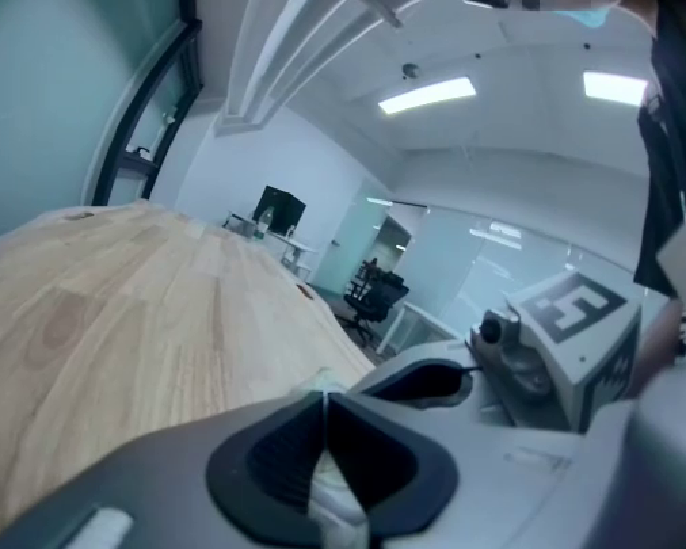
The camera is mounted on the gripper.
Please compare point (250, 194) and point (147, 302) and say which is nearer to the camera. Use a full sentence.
From the camera's viewpoint, the closer of point (250, 194) and point (147, 302) is point (147, 302).

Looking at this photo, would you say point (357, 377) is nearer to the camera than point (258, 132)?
Yes

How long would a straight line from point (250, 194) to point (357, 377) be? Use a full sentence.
Taking depth into account, point (250, 194) and point (357, 377) are 3.19 metres apart.

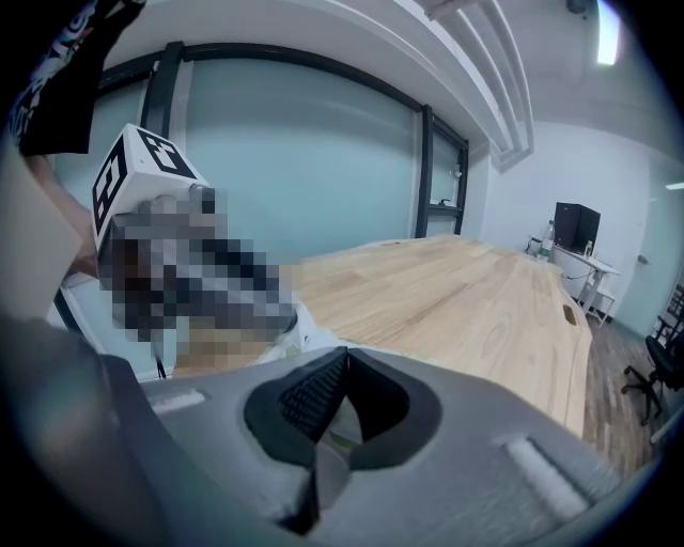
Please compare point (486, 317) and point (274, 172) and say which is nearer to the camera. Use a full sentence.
From the camera's viewpoint, the closer of point (486, 317) and point (274, 172) is point (486, 317).

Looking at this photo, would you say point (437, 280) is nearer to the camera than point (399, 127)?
Yes

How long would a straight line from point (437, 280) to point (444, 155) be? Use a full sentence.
Taking depth into account, point (437, 280) and point (444, 155) are 1.75 metres apart.

